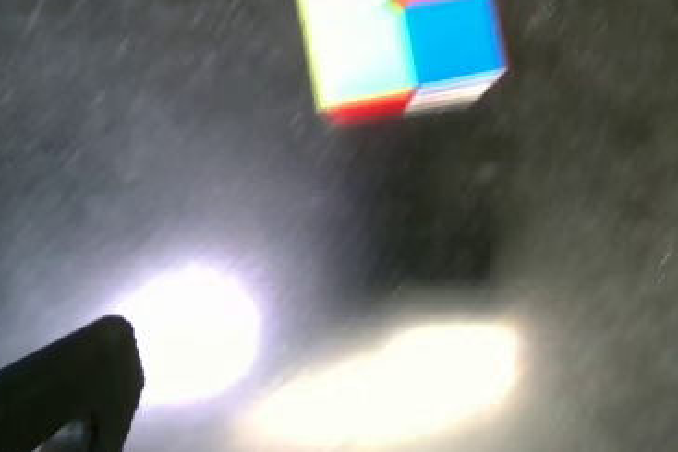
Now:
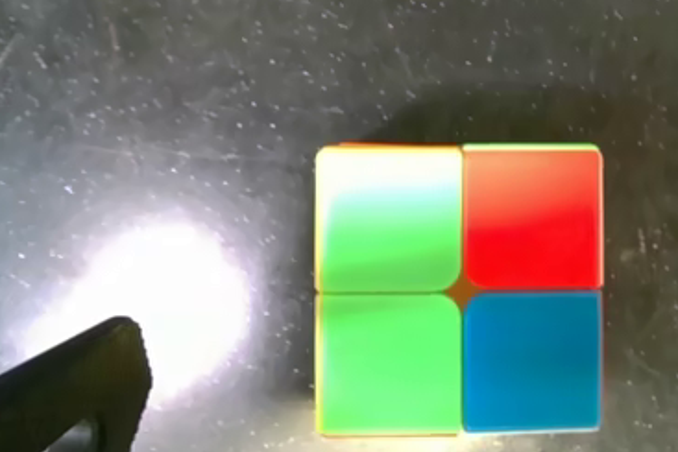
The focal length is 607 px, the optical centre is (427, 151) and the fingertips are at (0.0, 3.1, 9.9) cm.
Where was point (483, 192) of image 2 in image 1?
out of view
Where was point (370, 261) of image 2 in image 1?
out of view
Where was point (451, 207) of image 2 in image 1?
out of view
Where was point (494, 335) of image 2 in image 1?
[425, 25]
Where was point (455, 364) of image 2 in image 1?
[403, 45]
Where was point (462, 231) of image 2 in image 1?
out of view
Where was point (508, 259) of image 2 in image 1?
out of view
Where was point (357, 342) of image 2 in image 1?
[336, 39]
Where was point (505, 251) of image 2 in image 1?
out of view
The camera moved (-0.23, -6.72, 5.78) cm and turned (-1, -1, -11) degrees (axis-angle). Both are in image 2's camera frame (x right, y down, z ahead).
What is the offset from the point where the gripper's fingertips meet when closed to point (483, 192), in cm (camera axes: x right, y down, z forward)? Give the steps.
Same point in image 1: out of view, so can't triangulate
Depth ≈ 10.3 cm
Right of the camera = (x - centre x) * depth / focal length = (483 - 427) * 10.3 / 607 = 1.0 cm
Down from the camera = (y - centre y) * depth / focal length = (192 - 151) * 10.3 / 607 = 0.7 cm
From the fingertips = (right, down, depth) - fingertips = (1.0, 0.7, 10.3) - (0.0, 3.1, 9.9) = (1.0, -2.4, 0.4) cm
Would closing now pinch that exact spot? no
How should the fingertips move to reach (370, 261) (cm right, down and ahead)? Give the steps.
Same point in image 1: out of view, so can't triangulate
Depth ≈ 10.2 cm
Right of the camera = (x - centre x) * depth / focal length = (370 - 427) * 10.2 / 607 = -1.0 cm
Down from the camera = (y - centre y) * depth / focal length = (261 - 151) * 10.2 / 607 = 1.8 cm
From the fingertips = (right, down, depth) - fingertips = (-1.0, 1.8, 10.2) - (0.0, 3.1, 9.9) = (-1.0, -1.3, 0.3) cm
Would closing now pinch that exact spot? maybe
